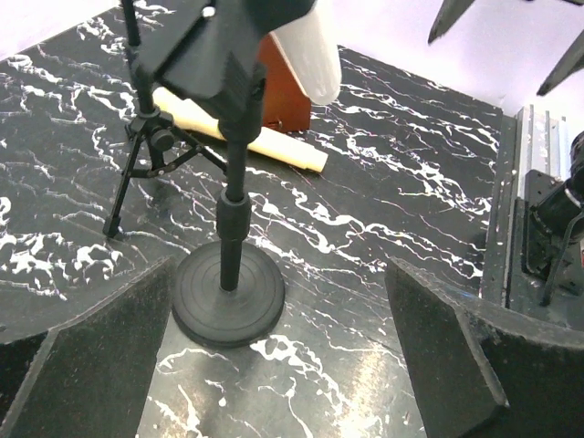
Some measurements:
**Question:** Can you tell me whether the spot at (x=273, y=398) or the spot at (x=468, y=170) is closer to the camera?
**Answer:** The spot at (x=273, y=398)

**Question:** Which of the spot at (x=212, y=121) and the spot at (x=260, y=281) is at the greater distance from the camera?
**Answer:** The spot at (x=212, y=121)

**Question:** What's the distance from my viewpoint to the spot at (x=243, y=47)?
**Answer:** Around 0.133 m

**Question:** What distance is the spot at (x=259, y=415) from the camera at?
**Answer:** Around 0.293 m

**Question:** Find the distance between the spot at (x=255, y=18) and the camera.
**Answer:** Around 0.136 m

**Question:** What's the length of the vector from the spot at (x=273, y=398) to the spot at (x=259, y=415)?
**Answer:** Around 0.017 m

